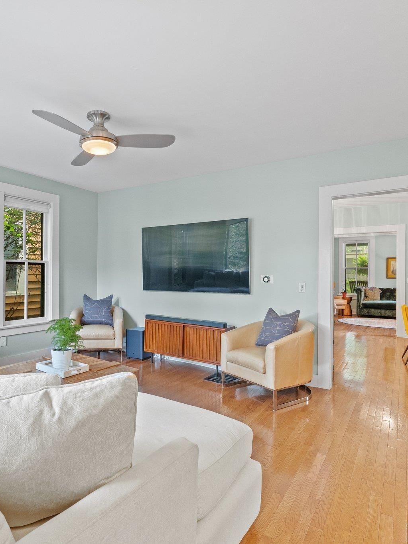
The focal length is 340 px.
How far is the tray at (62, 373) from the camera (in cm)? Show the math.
Edge pixels: (36, 368), (89, 368)
True size ≈ 46.1 cm
Size in pixels = 89 − 36 = 53 px
Depth = focal length × true size / size in pixels = 340 × 46.1 / 53 = 295.7 cm
